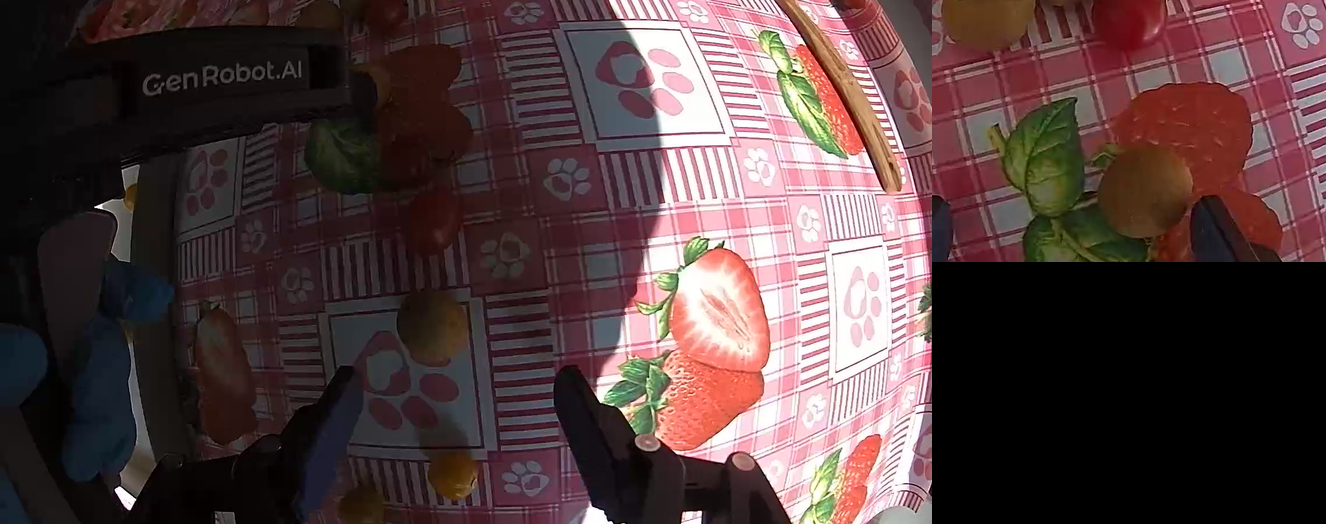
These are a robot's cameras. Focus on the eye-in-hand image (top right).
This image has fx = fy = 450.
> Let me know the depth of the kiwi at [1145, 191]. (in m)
0.113 m
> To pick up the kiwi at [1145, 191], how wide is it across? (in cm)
2.5 cm
